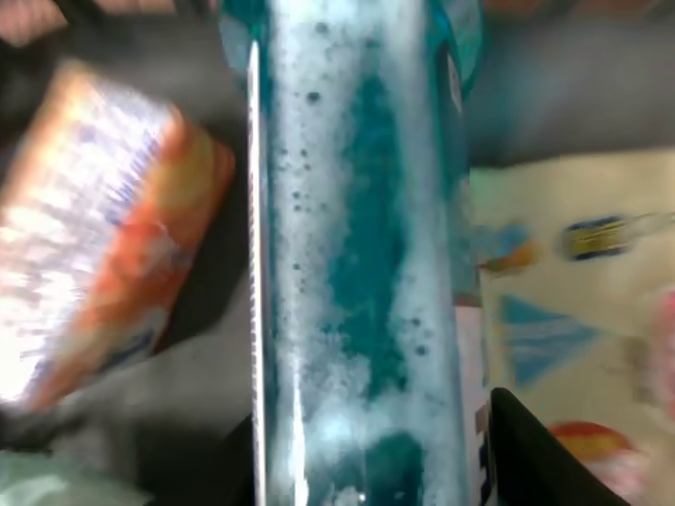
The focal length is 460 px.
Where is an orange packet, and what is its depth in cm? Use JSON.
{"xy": [72, 239], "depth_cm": 9.7}
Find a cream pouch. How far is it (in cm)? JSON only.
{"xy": [661, 283], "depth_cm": 13.3}
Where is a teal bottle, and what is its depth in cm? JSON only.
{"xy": [353, 253], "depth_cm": 6.3}
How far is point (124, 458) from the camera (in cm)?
14.9
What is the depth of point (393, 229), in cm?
6.4
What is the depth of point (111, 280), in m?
0.101
